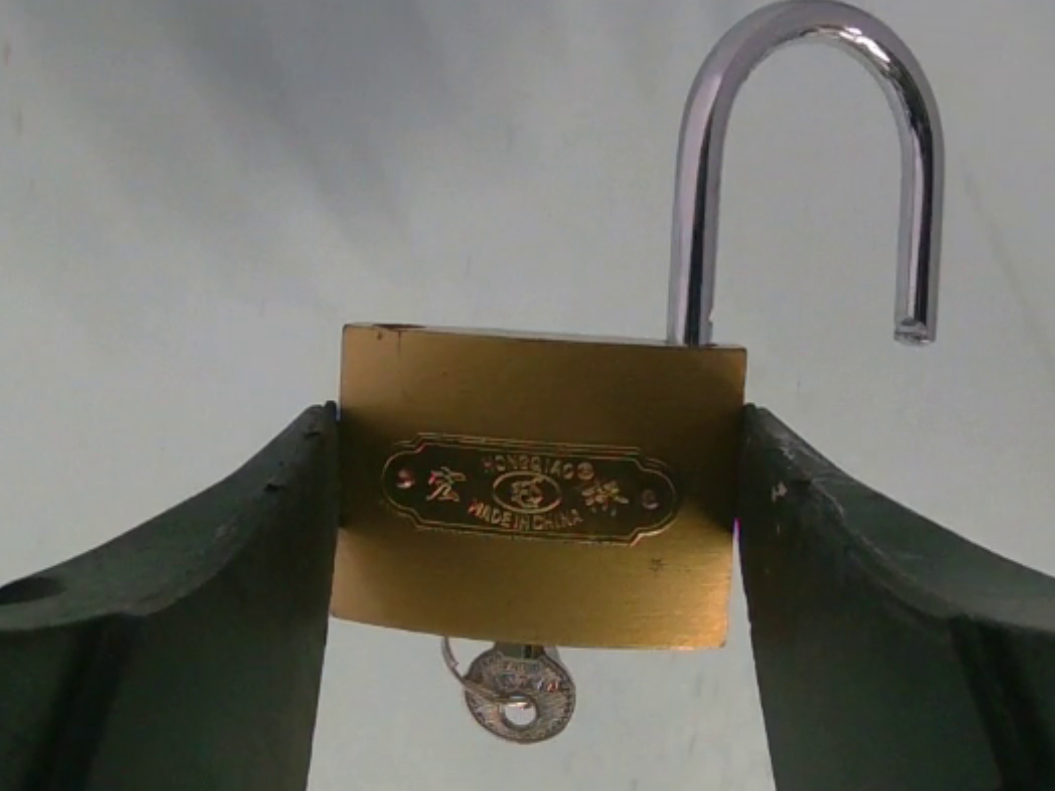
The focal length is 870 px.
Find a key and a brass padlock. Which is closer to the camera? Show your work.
Key: at (518, 693), depth ≈ 15.7 cm
Brass padlock: at (538, 486), depth ≈ 13.6 cm
Depths: 13.6 < 15.7
Closer to the camera: brass padlock
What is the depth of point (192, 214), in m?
0.206
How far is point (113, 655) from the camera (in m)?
0.061
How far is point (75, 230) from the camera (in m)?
0.205
